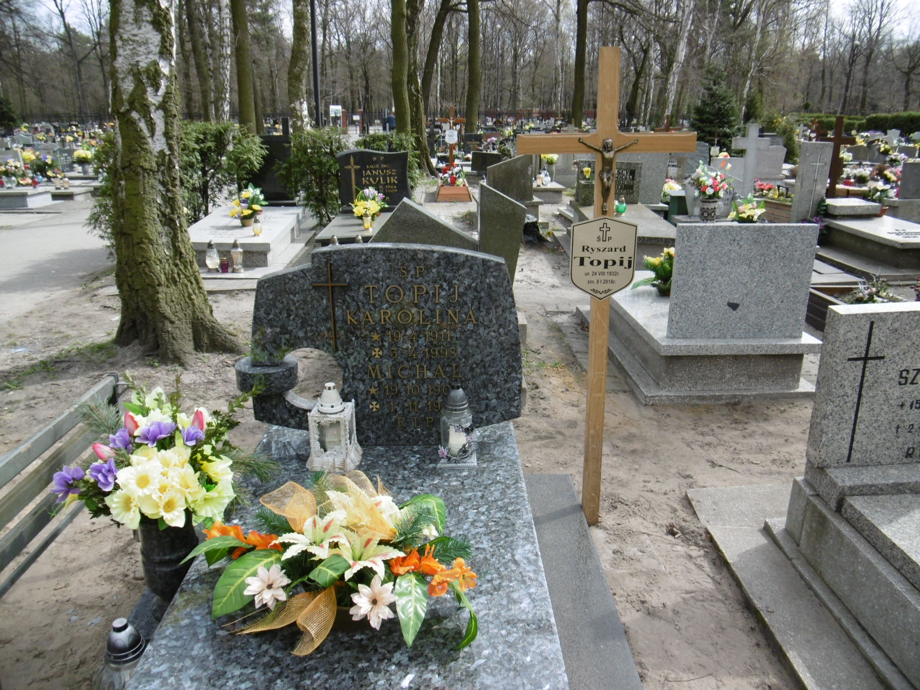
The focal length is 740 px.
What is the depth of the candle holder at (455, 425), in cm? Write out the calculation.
Endpoints: (454, 382), (458, 467)
Physical size ≈ 30.3 cm
Size in pixels = √((458 - 454)² + (467 - 382)²) = 85 px
Depth = focal length × physical size / size in pixels = 740 × 30.3 / 85 = 263.8 cm
